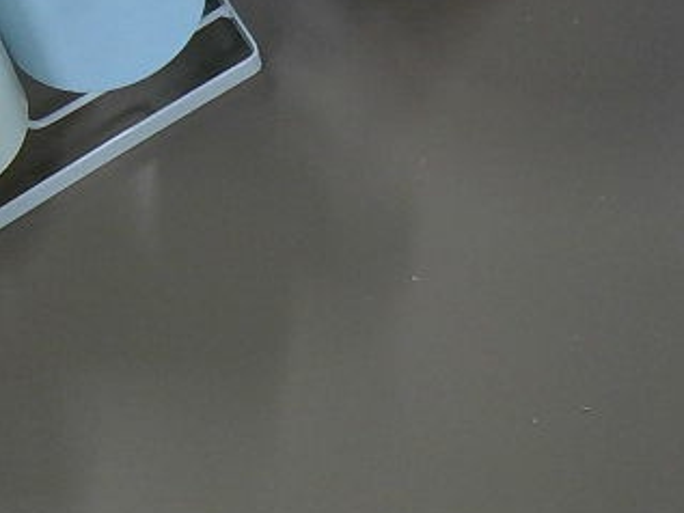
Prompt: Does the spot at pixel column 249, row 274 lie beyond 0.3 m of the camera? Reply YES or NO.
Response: YES

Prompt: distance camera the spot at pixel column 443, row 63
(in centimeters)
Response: Around 44.8 cm

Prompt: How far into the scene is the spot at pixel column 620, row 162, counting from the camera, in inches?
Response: Around 17.1 in

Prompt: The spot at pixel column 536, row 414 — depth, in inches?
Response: Around 16.0 in

